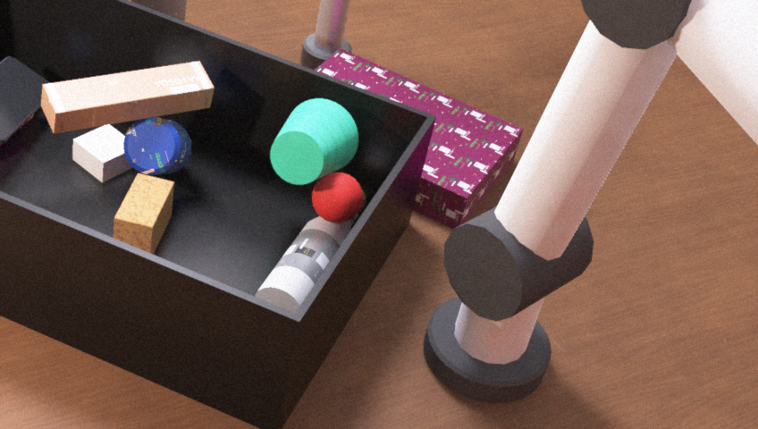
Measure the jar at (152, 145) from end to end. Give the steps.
Actual span ≈ 8.5 cm
Opposite edges: (123, 145), (190, 145)
Span in pixels = 190 − 123 = 67 px
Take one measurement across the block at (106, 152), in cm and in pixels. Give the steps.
Actual span ≈ 5.8 cm
Opposite edges: (80, 164), (122, 145)
Span in pixels = √((122 − 80)² + (164 − 145)²) = 46 px
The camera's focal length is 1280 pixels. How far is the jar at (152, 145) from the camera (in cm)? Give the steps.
Distance = focal length × actual span / span in pixels = 1280 × 8.5 / 67 = 162.4 cm
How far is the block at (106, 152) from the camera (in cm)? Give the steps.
Distance = focal length × actual span / span in pixels = 1280 × 5.8 / 46 = 161.4 cm
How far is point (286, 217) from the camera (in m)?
1.59
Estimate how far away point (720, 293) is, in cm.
163.4
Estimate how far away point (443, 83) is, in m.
1.89
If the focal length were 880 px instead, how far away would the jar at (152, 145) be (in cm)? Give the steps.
Distance = focal length × actual span / span in pixels = 880 × 8.5 / 67 = 111.6 cm
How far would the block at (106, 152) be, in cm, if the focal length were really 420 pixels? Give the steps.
Distance = focal length × actual span / span in pixels = 420 × 5.8 / 46 = 53.0 cm
